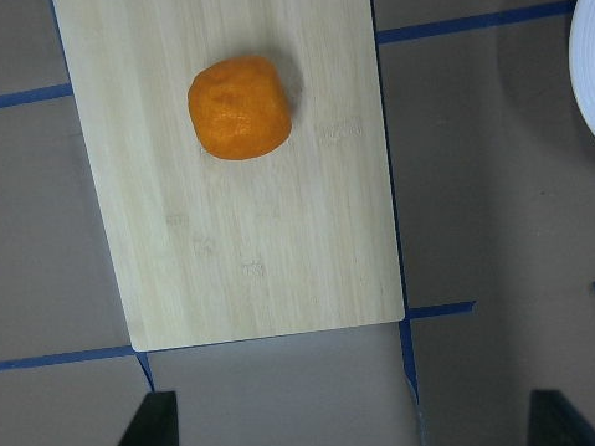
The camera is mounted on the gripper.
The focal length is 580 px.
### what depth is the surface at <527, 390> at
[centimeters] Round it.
52

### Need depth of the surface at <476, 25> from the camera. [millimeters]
440

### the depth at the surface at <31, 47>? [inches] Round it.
18

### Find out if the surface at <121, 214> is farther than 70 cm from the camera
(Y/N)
N.

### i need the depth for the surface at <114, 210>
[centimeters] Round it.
48

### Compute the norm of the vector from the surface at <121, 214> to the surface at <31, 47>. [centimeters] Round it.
15

